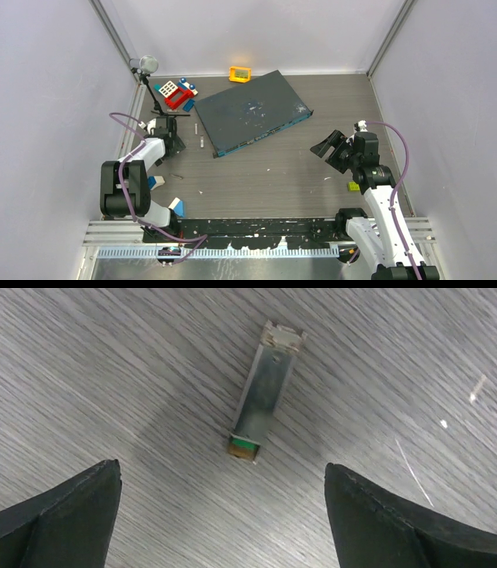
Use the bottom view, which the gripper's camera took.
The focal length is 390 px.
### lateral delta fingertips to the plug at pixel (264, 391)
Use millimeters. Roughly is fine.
16 mm right.

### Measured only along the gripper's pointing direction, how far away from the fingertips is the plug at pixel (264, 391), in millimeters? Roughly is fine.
18 mm.

